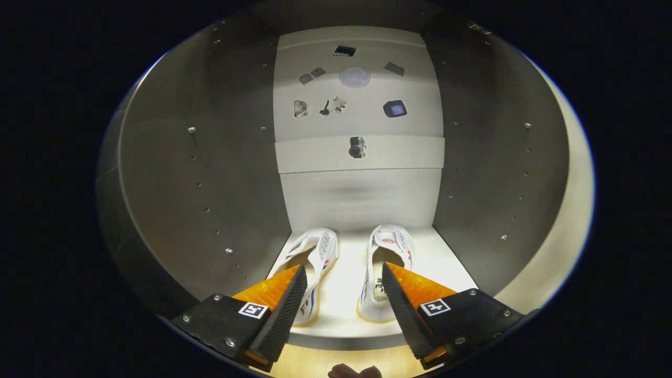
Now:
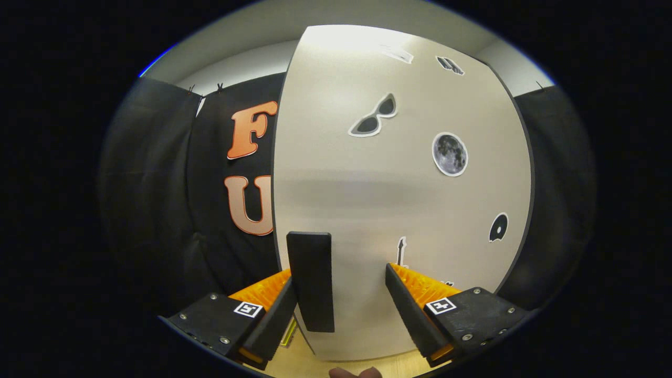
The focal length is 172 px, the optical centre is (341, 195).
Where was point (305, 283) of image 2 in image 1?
moved
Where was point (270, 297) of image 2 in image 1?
on the gripper
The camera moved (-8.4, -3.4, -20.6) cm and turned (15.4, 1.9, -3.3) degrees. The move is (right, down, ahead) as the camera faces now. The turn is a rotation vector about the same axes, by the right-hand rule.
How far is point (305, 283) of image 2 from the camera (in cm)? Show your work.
Match in image 1: it moved, so can't triangulate
Depth ≈ 11.4 cm
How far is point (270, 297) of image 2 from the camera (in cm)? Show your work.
Match in image 1: it moves with the camera, so can't triangulate
Depth ≈ 8.8 cm
